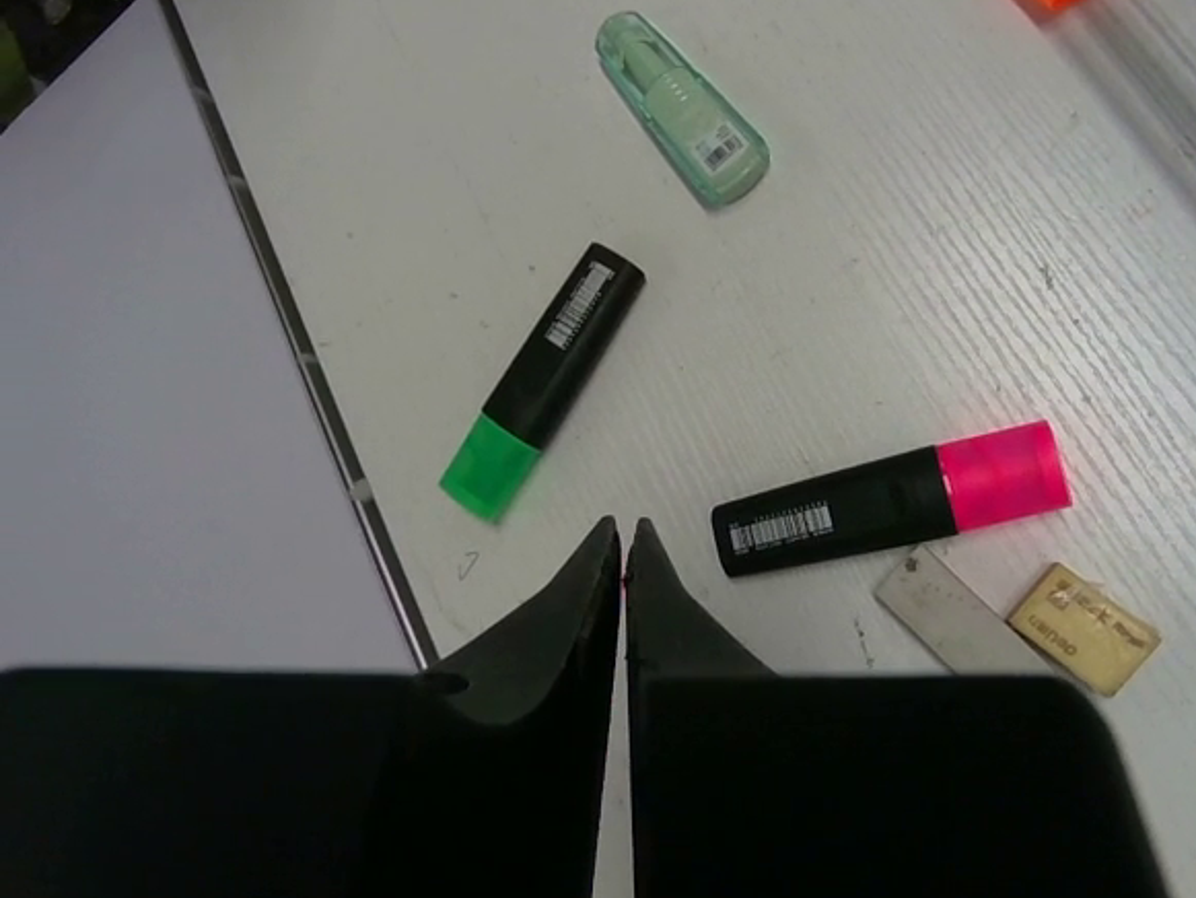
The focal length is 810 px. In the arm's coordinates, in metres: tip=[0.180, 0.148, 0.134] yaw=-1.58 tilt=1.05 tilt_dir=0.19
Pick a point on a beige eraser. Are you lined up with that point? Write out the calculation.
Beige eraser: at (1096, 639)
Spot straight below the gripper: (755, 541)
Gap right in the image ~ 0.095 m
Gap up in the image ~ -0.026 m
Image right, in the arm's axes = (cos(yaw), sin(yaw)) = (cos(-1.58), sin(-1.58)) = (-0.009, -1.000)
Image up, in the arm's axes = (-sin(yaw), cos(yaw)) = (1.000, -0.009)
Move = gap right * image right + gap up * image up = 0.095 * (-0.009, -1.000) + (-0.026) * (1.000, -0.009) = (-0.027, -0.095) m
Target = tip + move = (0.180, 0.148) + (-0.027, -0.095) = (0.153, 0.053) m
Distance to move = sqrt((-0.027)**2 + (-0.095)**2) = 0.099 m
Lined up (within 0.02 m)? 0.099 >= 0.02, so no
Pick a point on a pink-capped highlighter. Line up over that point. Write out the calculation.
Pink-capped highlighter: at (999, 476)
Spot straight below the gripper: (755, 541)
Gap right in the image ~ 0.072 m
Gap up in the image ~ 0.019 m
Image right, in the arm's axes = (cos(yaw), sin(yaw)) = (cos(-1.58), sin(-1.58)) = (-0.009, -1.000)
Image up, in the arm's axes = (-sin(yaw), cos(yaw)) = (1.000, -0.009)
Move = gap right * image right + gap up * image up = 0.072 * (-0.009, -1.000) + 0.019 * (1.000, -0.009) = (0.018, -0.072) m
Target = tip + move = (0.180, 0.148) + (0.018, -0.072) = (0.198, 0.076) m
Distance to move = sqrt(0.018**2 + (-0.072)**2) = 0.074 m
Already lined up (within 0.02 m)? 0.074 >= 0.02, so no
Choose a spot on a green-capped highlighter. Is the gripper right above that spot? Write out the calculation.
Green-capped highlighter: at (542, 384)
Spot straight below the gripper: (755, 541)
Gap right in the image ~ -0.076 m
Gap up in the image ~ 0.054 m
Image right, in the arm's axes = (cos(yaw), sin(yaw)) = (cos(-1.58), sin(-1.58)) = (-0.009, -1.000)
Image up, in the arm's axes = (-sin(yaw), cos(yaw)) = (1.000, -0.009)
Move = gap right * image right + gap up * image up = -0.076 * (-0.009, -1.000) + 0.054 * (1.000, -0.009) = (0.055, 0.076) m
Target = tip + move = (0.180, 0.148) + (0.055, 0.076) = (0.235, 0.224) m
Distance to move = sqrt(0.055**2 + 0.076**2) = 0.094 m
Lined up (within 0.02 m)? 0.094 >= 0.02, so no
